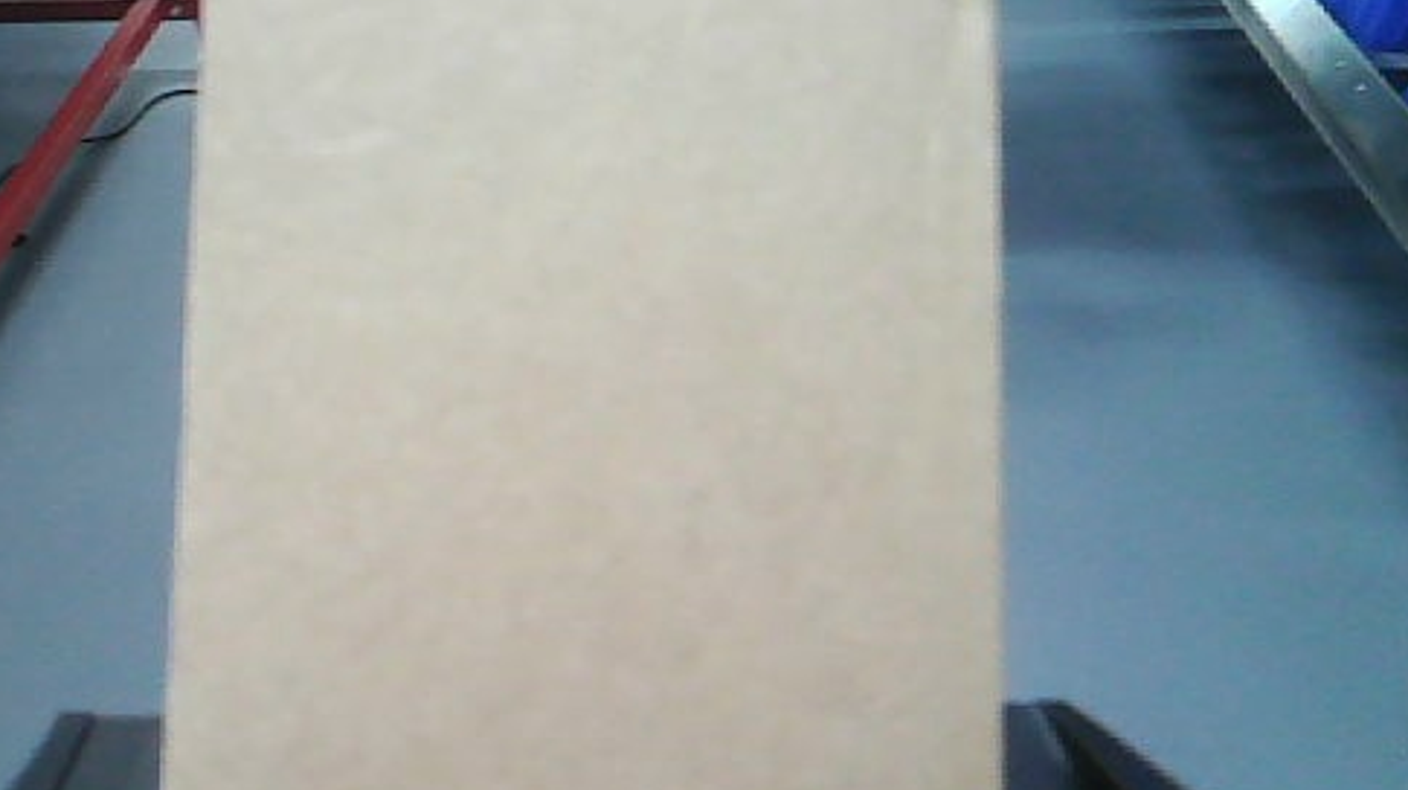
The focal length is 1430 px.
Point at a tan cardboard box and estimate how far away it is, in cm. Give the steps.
Pixel: (584, 428)
Opposite edges: (181, 458), (1000, 458)
Size in pixels = 1000 - 181 = 819 px
Actual size ~ 4.7 cm
Depth = focal length * actual size / size in pixels = 1430 * 4.7 / 819 = 8.2 cm
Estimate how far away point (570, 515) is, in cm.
8.1
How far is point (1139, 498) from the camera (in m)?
1.299
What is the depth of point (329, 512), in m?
0.082
